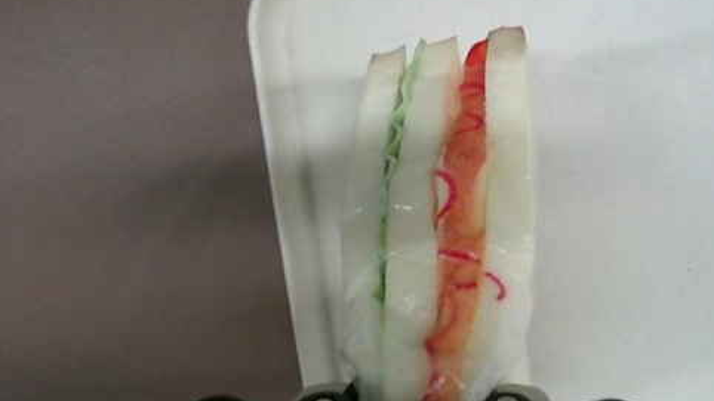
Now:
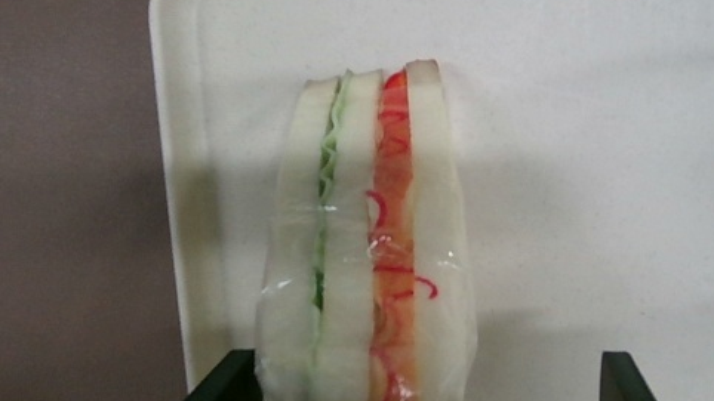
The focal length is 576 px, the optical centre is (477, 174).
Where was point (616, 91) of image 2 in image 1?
[658, 73]
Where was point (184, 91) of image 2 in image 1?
[279, 95]
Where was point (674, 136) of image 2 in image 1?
[712, 112]
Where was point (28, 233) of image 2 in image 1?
[152, 225]
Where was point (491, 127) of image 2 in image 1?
[547, 113]
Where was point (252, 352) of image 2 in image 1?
on the gripper
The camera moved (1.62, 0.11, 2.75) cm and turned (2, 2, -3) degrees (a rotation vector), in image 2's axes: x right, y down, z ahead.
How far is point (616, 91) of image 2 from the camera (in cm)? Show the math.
Same point in image 1: (658, 73)
Lens distortion: small
Corrected for the turn = (658, 73) rotated by (-2, -2, 3) degrees = (640, 103)
Parallax in x = 640 − 616 = 24 px
Pixels from centre = 640 − 477 = 163 px
Depth = (focal length × move right − pixels from centre × move ahead) ÷ parallax = (576 × 1.62 − 163 × 2.75) ÷ 24 = (933.12 − 448.25) ÷ 24 = 484.87 ÷ 24 = 20.2 cm
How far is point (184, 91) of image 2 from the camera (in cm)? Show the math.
Same point in image 1: (279, 95)
Lens distortion: small
Corrected for the turn = (279, 95) rotated by (-2, -2, 3) degrees = (261, 104)
Parallax in x = 261 − 184 = 77 px
Pixels from centre = 261 − 477 = -216 px
Depth = (focal length × move right − pixels from centre × move ahead) ÷ parallax = (576 × 1.62 − (-216) × 2.75) ÷ 77 = (933.12 − (-594)) ÷ 77 = 1527.12 ÷ 77 = 19.8 cm
